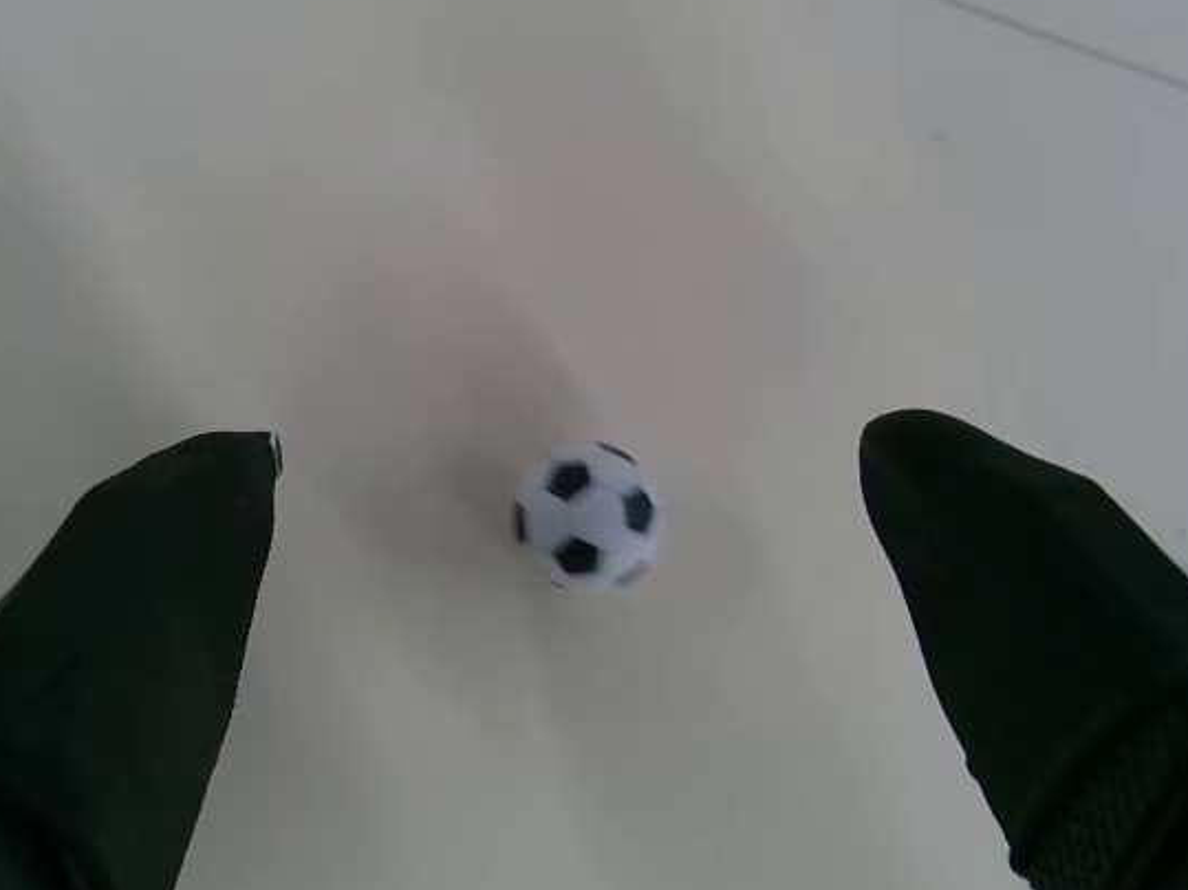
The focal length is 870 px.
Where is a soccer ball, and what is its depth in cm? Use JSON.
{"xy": [589, 516], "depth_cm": 12.1}
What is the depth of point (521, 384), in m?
0.15
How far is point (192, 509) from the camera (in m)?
0.08
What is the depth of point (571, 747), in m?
0.12
